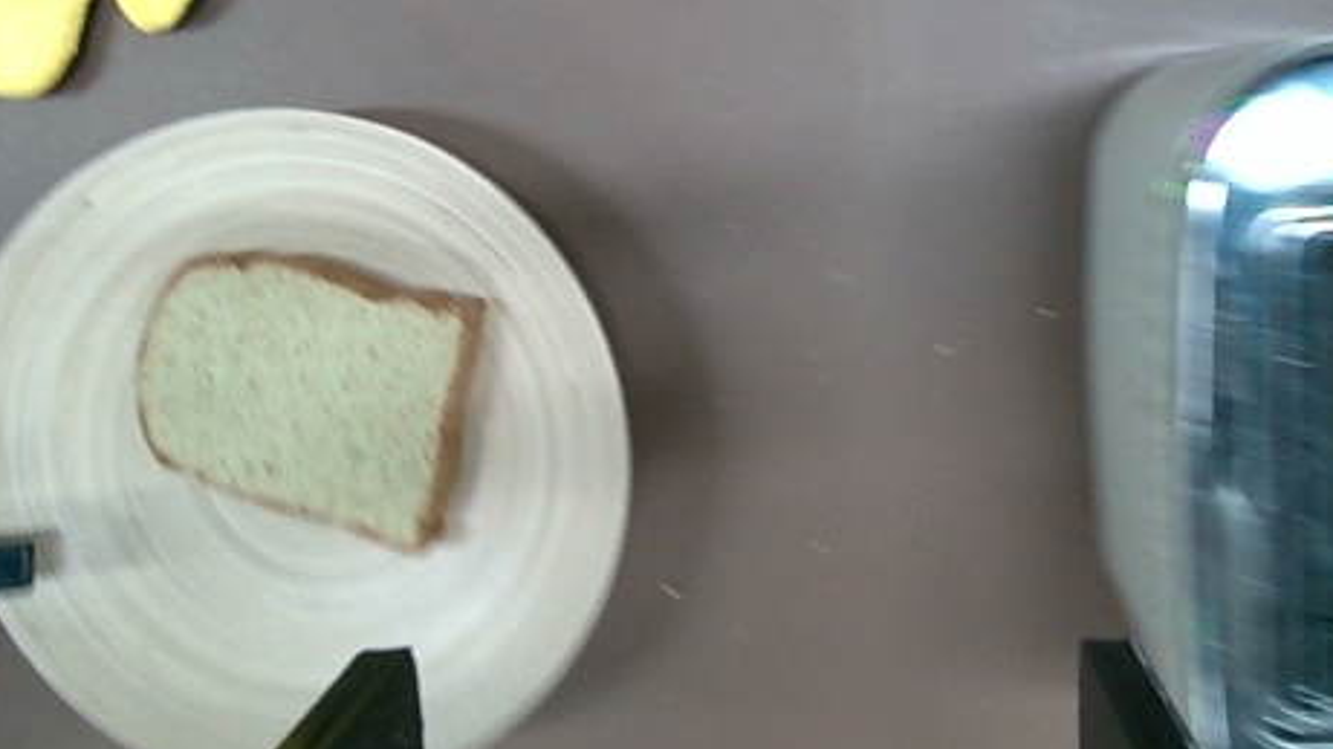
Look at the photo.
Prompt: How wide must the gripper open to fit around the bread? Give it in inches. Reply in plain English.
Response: I'd estimate 5.9 inches.

